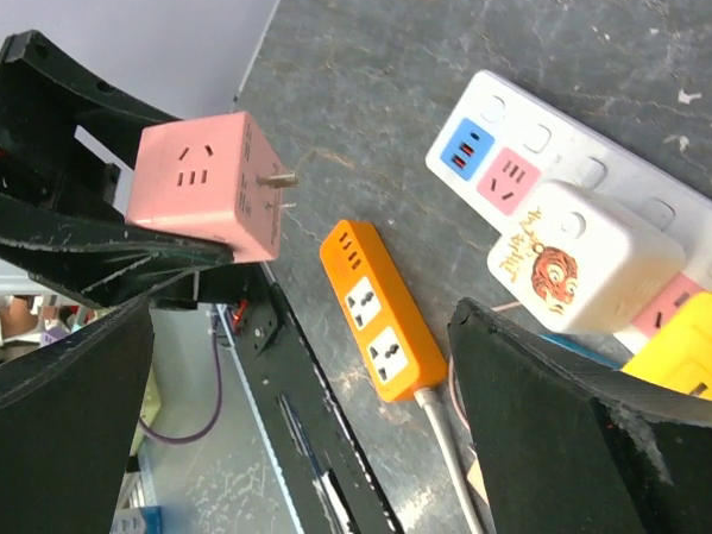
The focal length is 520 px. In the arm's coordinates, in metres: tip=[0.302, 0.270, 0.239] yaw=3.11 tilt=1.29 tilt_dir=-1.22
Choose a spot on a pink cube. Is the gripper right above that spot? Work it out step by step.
Pink cube: pixel (202, 198)
Where the gripper would land: (551, 326)
Error right in the picture ≈ -0.091 m
Error up in the picture ≈ 0.059 m
Picture right, in the arm's axes = (cos(yaw), sin(yaw)) = (cos(3.11), sin(3.11)) = (-1.000, 0.032)
Picture up, in the arm's axes = (-sin(yaw), cos(yaw)) = (-0.032, -1.000)
Move = error right × picture right + error up × picture up = -0.091 × (-1.000, 0.032) + 0.059 × (-0.032, -1.000) = (0.089, -0.062) m
Goal = tip + move = (0.302, 0.270) + (0.089, -0.062) = (0.391, 0.208) m
Distance to move = √(0.089² + (-0.062)²) = 0.108 m
Lined up (within 0.02 m)? 0.108 ≥ 0.02, so no
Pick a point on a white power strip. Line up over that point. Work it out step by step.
White power strip: pixel (510, 144)
Where the gripper would land: (551, 326)
Error right in the picture ≈ -0.044 m
Error up in the picture ≈ 0.120 m
Picture right, in the arm's axes = (cos(yaw), sin(yaw)) = (cos(3.11), sin(3.11)) = (-1.000, 0.032)
Picture up, in the arm's axes = (-sin(yaw), cos(yaw)) = (-0.032, -1.000)
Move = error right × picture right + error up × picture up = -0.044 × (-1.000, 0.032) + 0.120 × (-0.032, -1.000) = (0.040, -0.121) m
Goal = tip + move = (0.302, 0.270) + (0.040, -0.121) = (0.342, 0.149) m
Distance to move = √(0.040² + (-0.121)²) = 0.127 m
Lined up before moving (within 0.02 m)? 0.127 ≥ 0.02, so no
